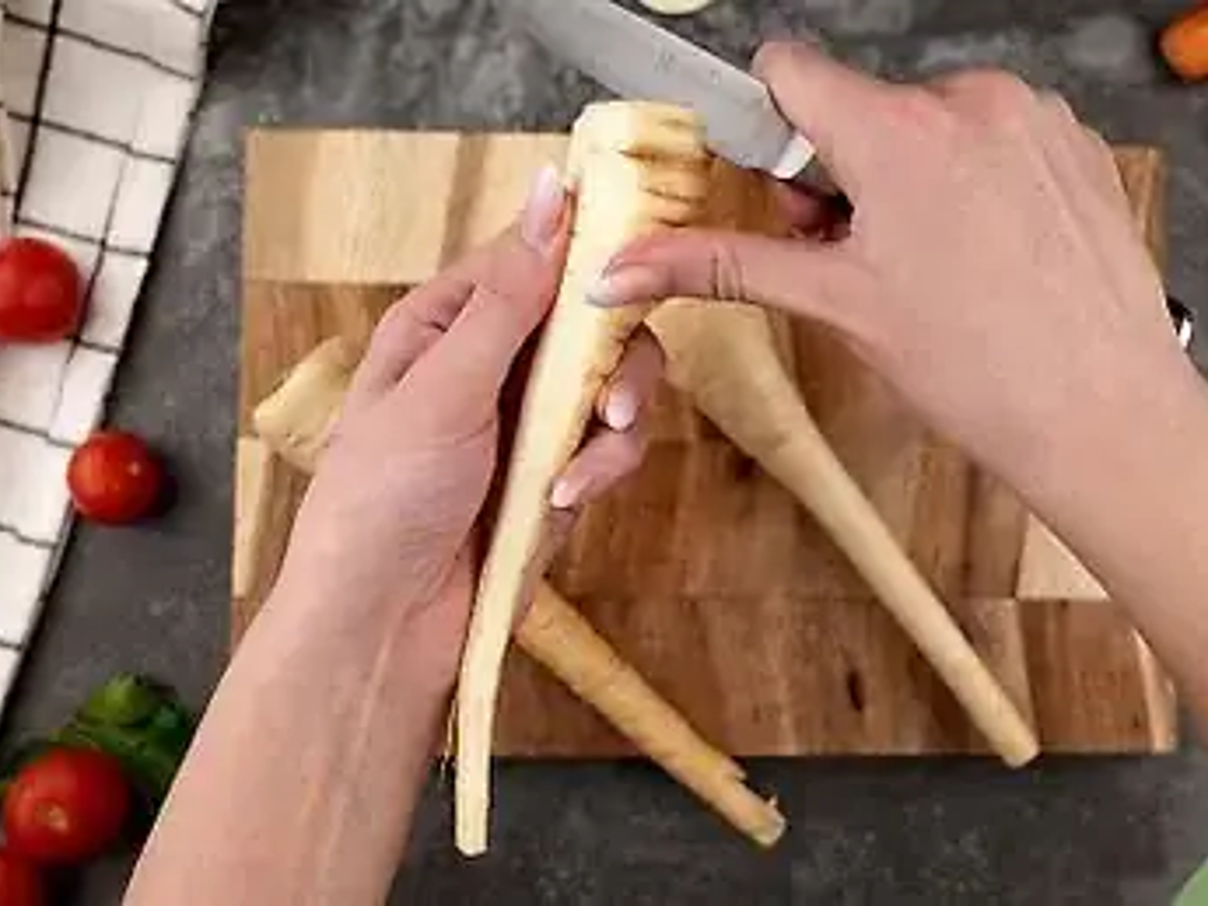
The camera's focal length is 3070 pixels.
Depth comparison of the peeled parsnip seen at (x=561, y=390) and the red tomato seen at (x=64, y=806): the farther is the red tomato.
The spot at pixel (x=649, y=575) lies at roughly 103.2 cm from the camera.
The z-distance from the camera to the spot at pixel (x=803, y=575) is 103.3 cm.
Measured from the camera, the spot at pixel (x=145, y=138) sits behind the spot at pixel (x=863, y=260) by 27.6 cm.
